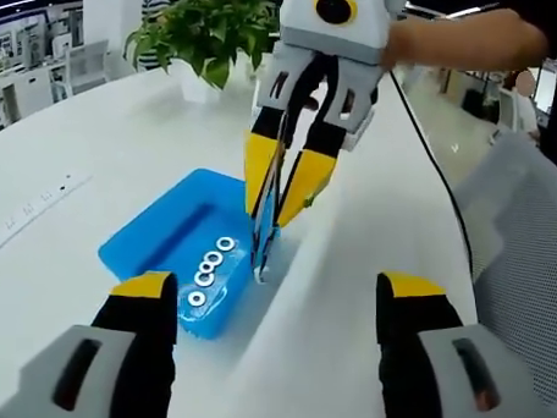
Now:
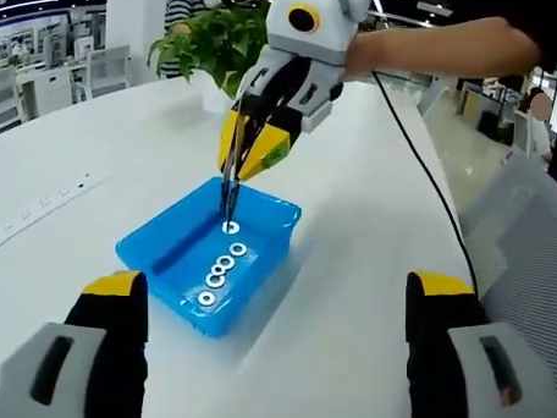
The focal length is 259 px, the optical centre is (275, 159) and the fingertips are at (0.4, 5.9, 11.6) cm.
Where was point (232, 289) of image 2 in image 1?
[223, 287]
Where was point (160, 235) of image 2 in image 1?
[145, 233]
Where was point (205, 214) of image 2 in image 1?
[190, 208]
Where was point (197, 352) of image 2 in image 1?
[190, 355]
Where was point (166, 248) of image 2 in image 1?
[153, 247]
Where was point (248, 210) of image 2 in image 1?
[232, 200]
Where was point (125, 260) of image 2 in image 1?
[107, 263]
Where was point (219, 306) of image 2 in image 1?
[210, 306]
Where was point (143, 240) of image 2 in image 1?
[128, 239]
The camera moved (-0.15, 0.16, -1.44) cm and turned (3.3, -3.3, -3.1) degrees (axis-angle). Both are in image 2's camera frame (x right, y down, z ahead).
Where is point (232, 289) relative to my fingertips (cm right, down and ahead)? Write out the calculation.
Same point in image 1: (223, 287)
Lens distortion: large, but it has little effect on this depth
Without the rotation = (223, 287) rotated by (-3.3, 3.3, 3.1) degrees = (230, 302)
Disparity in y = 302 - 289 = 13 px
Pixels from centre = 302 - 159 = 143 px
Depth = (focal length * move down - pixels from centre * move ahead) / disparity = (259 * 0.16 - 143 * (-1.44)) / 13 = (41.44 - (-205.92)) / 13 = 247.36 / 13 = 19.0 cm
Right of the camera ~ -3.5 cm
Down from the camera ~ 10.5 cm
Offset = (right, down, depth) - fingertips = (-3.5, 10.5, 19.0) - (0.4, 5.9, 11.6) = (-3.9, 4.6, 7.4) cm
Between the fingers? no
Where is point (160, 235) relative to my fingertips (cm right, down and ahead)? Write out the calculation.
Same point in image 1: (145, 233)
Lens distortion: too large to triangulate
Estimated depth ~ 24.7 cm
Right of the camera ~ -12.2 cm
Down from the camera ~ 8.0 cm
Offset = (right, down, depth) - fingertips = (-12.2, 8.0, 24.7) - (0.4, 5.9, 11.6) = (-12.6, 2.1, 13.1) cm
Between the fingers? no
